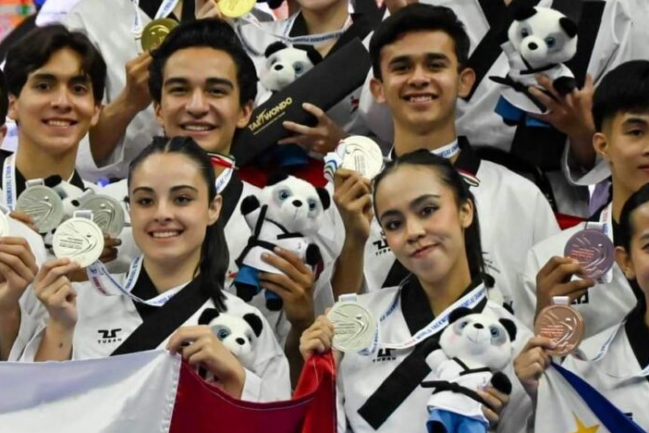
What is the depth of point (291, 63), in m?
5.504
